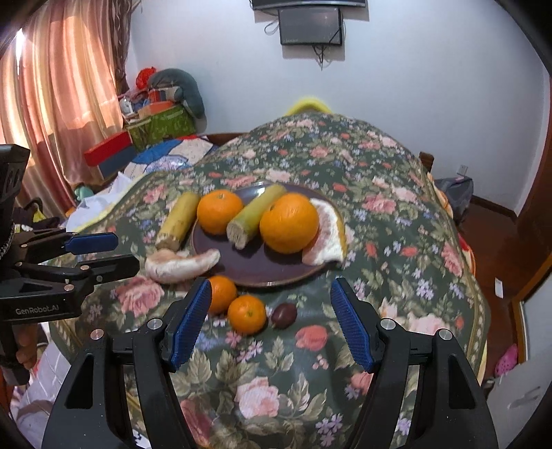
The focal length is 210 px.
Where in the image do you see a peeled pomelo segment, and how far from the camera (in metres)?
(179, 264), 0.195 metres

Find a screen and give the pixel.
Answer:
(310, 24)

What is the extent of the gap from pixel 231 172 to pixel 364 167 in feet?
0.970

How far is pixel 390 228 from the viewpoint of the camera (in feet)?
0.907

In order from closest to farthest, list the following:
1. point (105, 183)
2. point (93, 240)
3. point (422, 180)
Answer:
1. point (93, 240)
2. point (422, 180)
3. point (105, 183)

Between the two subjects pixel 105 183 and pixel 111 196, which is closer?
pixel 111 196

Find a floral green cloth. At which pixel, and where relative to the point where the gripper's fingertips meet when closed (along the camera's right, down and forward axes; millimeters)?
[379,241], offset (143, -20, 123)

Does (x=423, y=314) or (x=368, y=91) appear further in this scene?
(x=368, y=91)

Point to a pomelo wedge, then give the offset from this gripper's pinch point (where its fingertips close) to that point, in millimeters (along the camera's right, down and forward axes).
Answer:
(326, 231), offset (61, -34, 99)

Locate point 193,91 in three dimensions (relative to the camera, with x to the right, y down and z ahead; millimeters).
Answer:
(-599, -1090, 1356)

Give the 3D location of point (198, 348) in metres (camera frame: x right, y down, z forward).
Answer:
(-0.062, 0.104, 0.158)

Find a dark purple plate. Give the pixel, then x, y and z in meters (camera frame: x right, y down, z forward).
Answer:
(255, 269), at (-0.015, 0.044, 0.231)

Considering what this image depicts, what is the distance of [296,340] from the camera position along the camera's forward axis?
16.4 centimetres

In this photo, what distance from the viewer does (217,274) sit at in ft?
0.697

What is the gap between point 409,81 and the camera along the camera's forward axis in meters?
0.895

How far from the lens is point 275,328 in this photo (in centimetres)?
17.5

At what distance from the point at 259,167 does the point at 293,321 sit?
0.368 metres

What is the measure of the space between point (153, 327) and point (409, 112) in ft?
5.277

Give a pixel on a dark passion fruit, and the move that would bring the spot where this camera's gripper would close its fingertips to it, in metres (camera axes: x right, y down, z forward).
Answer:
[283, 314], offset (0.011, 0.038, 0.047)

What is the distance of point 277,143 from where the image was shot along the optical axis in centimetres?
51.5

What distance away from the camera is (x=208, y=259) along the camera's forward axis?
7.95 inches

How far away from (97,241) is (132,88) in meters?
2.198

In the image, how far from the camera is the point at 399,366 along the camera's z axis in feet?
0.161
